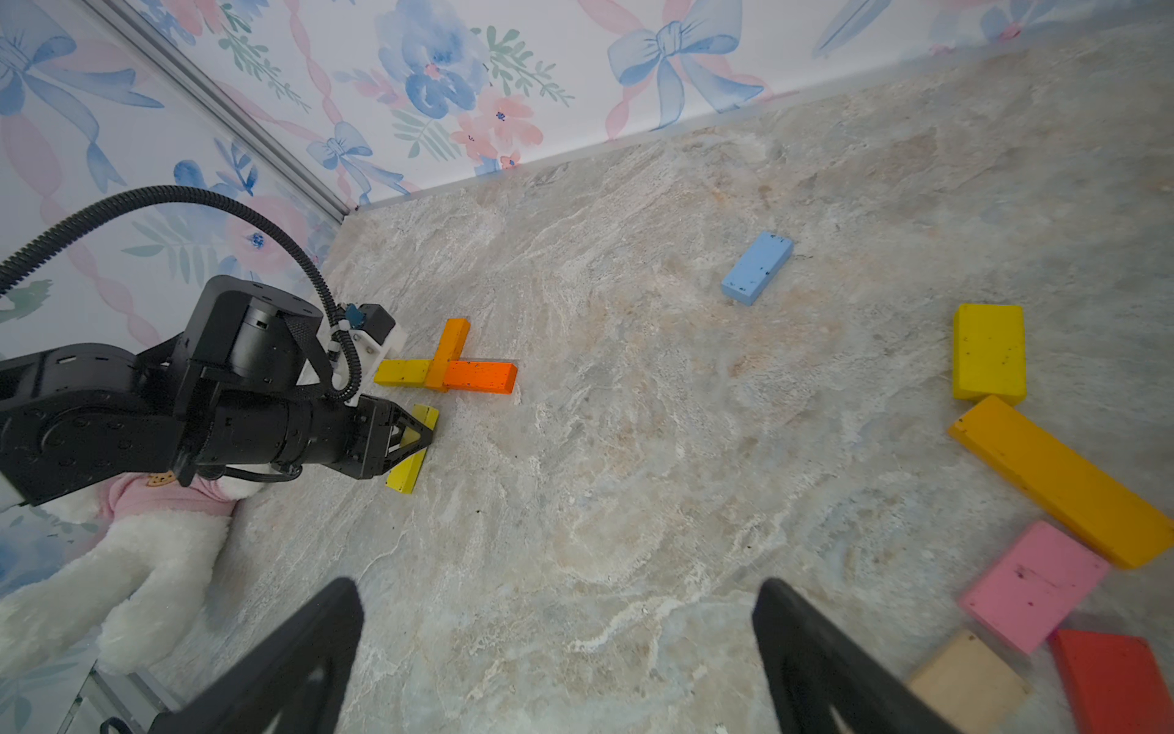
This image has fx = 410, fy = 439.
**Does a tool sliding straight from the squat yellow wooden brick located at x=988, y=327 to the light blue block located at x=772, y=248 move toward the image's left edge?
[A] no
[B] yes**
[B]

**If the light blue block located at x=772, y=248 is struck on the side facing away from the pink block located at x=1045, y=574, which way does it get knocked from the camera's view, left or right?
[A] left
[B] right**
[B]

**Which side of the pink block located at x=1045, y=574 would you tap to send it away from the middle of the picture, right or left?
[A] right
[B] left**
[B]

